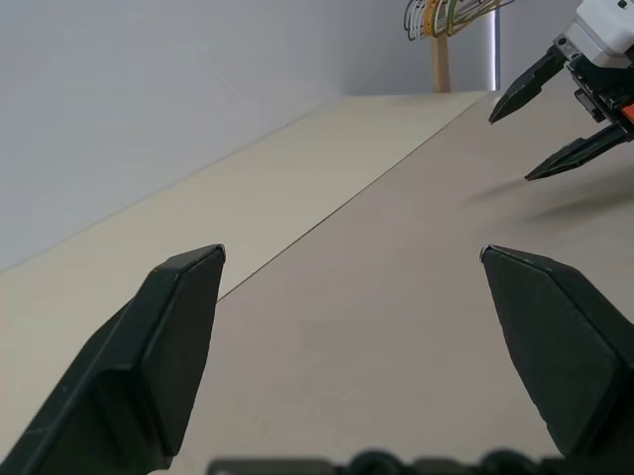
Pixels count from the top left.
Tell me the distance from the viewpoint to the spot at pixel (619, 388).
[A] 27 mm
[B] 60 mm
[B]
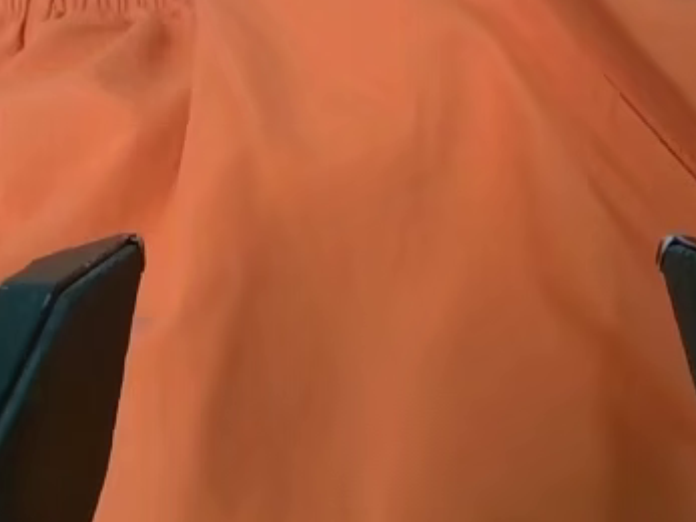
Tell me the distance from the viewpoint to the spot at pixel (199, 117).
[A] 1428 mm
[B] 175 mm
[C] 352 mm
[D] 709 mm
[B]
